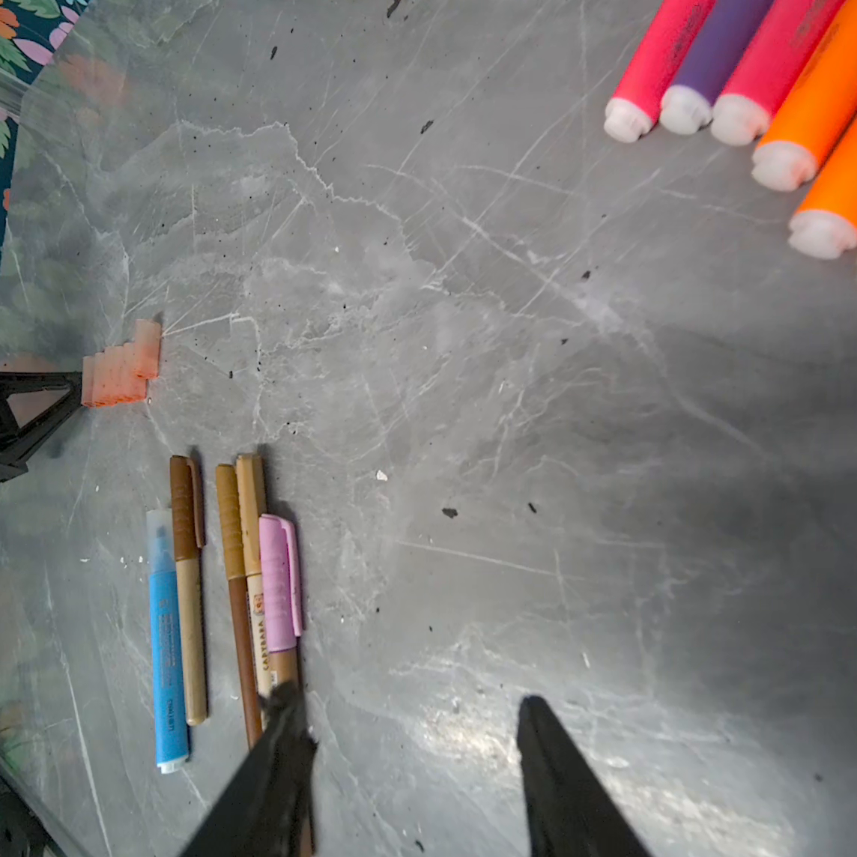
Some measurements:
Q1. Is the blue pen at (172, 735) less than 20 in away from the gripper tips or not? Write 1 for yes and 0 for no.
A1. 1

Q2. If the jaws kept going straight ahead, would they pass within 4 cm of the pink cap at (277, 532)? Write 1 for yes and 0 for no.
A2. 0

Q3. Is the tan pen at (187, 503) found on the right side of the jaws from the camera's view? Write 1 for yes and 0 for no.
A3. 0

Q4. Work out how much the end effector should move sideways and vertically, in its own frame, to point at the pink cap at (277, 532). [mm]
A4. left 58 mm, down 55 mm

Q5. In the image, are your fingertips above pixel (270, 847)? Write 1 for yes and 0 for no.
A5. 1

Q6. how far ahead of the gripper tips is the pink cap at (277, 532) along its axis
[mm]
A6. 131 mm

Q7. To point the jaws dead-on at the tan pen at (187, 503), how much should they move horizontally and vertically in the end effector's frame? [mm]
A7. left 122 mm, down 73 mm

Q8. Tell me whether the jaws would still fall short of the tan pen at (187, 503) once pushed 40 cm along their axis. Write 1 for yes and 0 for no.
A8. 0

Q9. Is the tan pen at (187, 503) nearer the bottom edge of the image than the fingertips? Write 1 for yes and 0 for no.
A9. 0

